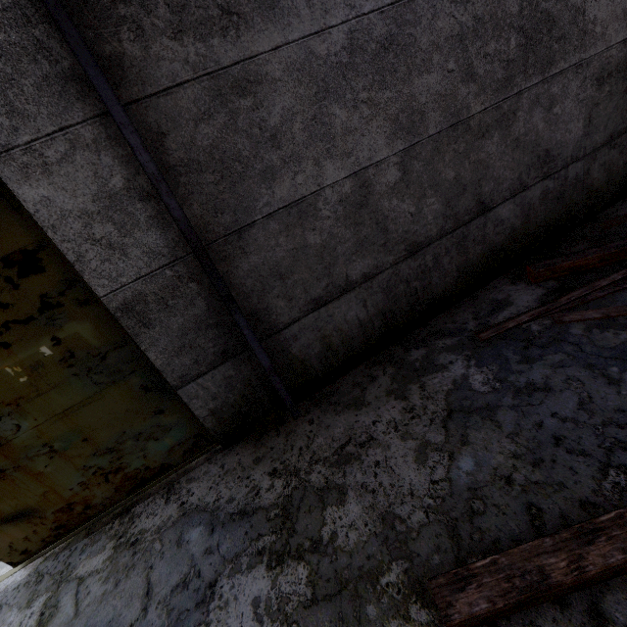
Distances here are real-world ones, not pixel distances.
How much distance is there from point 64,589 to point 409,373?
4669 mm

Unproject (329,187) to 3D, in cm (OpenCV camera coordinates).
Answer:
(19, -146, 362)

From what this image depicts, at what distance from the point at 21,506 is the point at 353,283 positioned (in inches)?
190

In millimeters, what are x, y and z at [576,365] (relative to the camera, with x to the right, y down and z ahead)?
(2843, 567, 3389)

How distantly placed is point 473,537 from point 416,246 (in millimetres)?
3303

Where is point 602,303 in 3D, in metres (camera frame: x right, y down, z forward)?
(3.65, -0.13, 3.96)

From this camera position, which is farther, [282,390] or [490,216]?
[490,216]

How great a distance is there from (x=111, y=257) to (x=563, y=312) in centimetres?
534

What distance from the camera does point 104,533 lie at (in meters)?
3.89

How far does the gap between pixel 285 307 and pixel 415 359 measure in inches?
77.5

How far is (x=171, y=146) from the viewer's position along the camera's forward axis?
2.93 meters

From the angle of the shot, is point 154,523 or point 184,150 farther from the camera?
point 154,523

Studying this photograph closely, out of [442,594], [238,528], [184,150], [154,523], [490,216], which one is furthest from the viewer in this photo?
[490,216]

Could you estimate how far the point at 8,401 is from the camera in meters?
3.30

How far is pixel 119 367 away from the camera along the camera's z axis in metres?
3.61

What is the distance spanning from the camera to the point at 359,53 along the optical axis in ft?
10.7

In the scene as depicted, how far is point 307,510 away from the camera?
318cm

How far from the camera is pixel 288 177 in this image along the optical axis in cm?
342

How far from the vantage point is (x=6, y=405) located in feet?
10.8

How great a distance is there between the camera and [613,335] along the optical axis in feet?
11.6

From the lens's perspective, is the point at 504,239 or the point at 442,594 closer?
the point at 442,594

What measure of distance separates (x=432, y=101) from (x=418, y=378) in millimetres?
3396

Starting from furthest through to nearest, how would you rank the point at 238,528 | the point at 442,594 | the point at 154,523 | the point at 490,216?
1. the point at 490,216
2. the point at 154,523
3. the point at 238,528
4. the point at 442,594
